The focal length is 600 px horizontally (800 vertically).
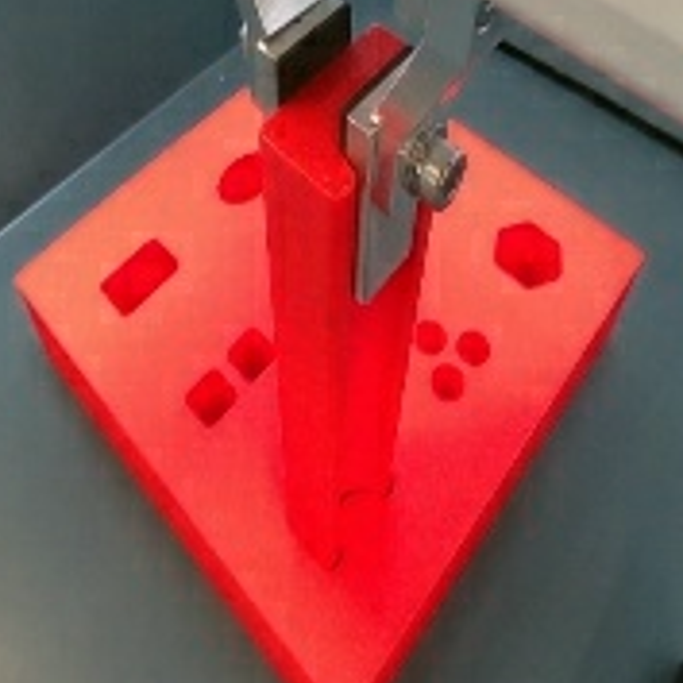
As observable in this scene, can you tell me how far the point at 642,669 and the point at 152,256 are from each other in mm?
272

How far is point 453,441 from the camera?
0.257 meters

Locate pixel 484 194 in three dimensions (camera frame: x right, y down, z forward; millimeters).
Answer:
(76, -59, 329)

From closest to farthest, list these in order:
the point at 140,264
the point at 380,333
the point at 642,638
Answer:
the point at 380,333 < the point at 642,638 < the point at 140,264

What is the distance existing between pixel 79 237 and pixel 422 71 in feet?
0.813

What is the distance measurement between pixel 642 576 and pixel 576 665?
0.048 meters

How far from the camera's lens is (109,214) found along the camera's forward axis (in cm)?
31.5

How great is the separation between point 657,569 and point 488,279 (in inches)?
5.03

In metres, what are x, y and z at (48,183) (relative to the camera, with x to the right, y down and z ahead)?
(-0.197, -0.080, 0.393)

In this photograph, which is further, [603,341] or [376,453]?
[603,341]

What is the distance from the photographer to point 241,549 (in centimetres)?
23.1

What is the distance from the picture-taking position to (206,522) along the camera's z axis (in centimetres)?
23.6

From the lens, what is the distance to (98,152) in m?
0.414

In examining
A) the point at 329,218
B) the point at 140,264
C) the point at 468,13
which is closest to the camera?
the point at 468,13

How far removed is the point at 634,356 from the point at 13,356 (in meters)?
0.351

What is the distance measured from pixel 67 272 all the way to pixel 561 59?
36.3 cm

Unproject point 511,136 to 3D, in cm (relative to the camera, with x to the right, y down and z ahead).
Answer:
(11.9, -10.8, 43.1)

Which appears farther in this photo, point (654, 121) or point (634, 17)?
point (654, 121)

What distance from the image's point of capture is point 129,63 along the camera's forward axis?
0.414 meters

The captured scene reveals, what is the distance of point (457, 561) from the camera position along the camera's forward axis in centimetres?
24.8

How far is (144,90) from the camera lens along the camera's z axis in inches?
16.89

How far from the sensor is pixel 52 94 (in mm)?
380

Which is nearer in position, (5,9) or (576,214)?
(576,214)
